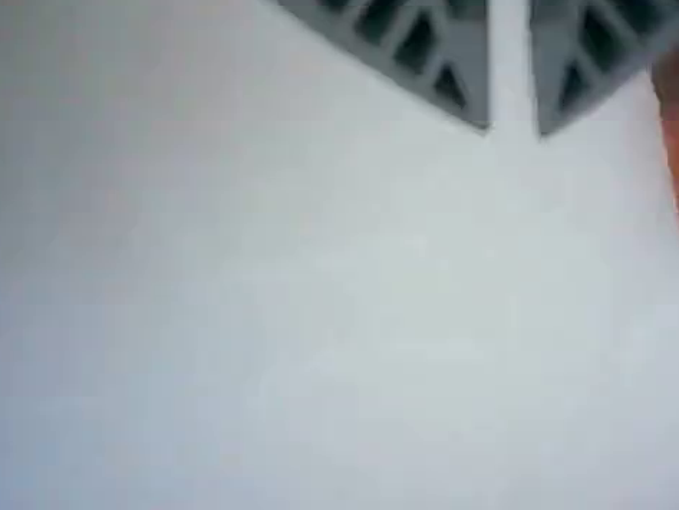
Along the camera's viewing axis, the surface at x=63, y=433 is 17.9 cm out.
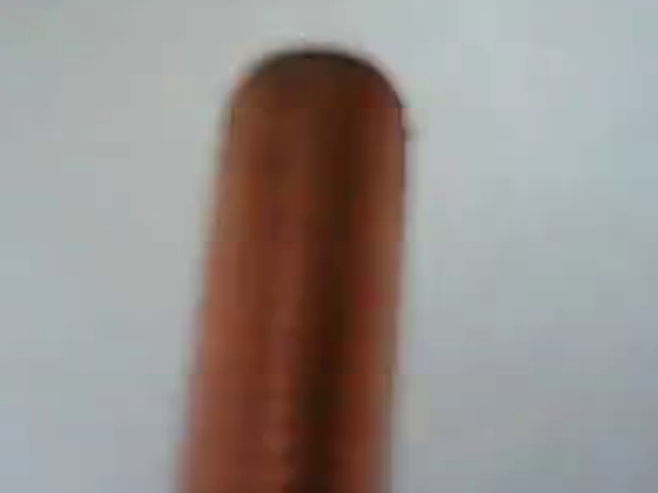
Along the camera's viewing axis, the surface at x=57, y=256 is 23.9 cm out.
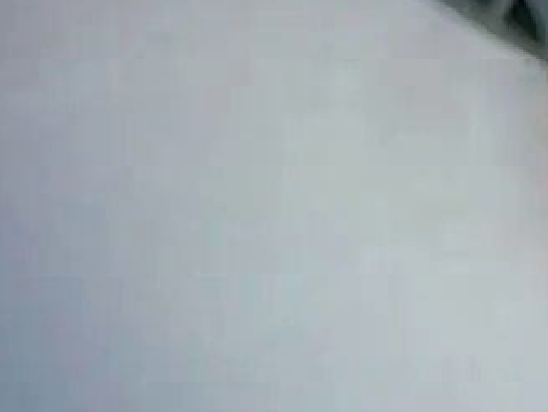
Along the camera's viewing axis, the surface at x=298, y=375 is 17.3 cm out.
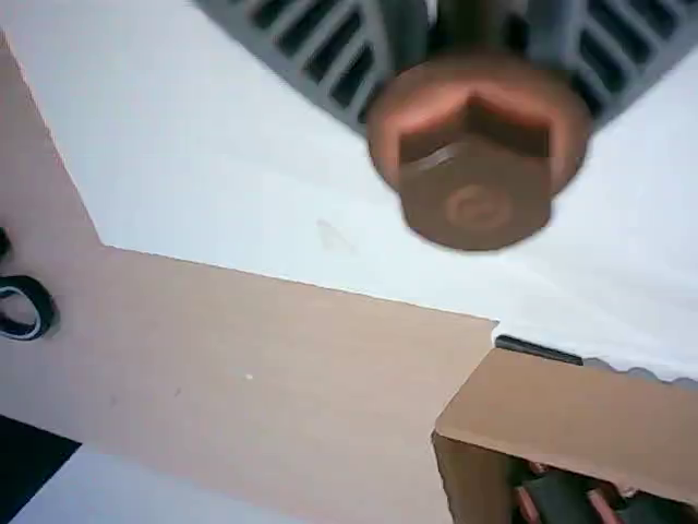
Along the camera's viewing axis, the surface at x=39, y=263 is 22.6 cm out.
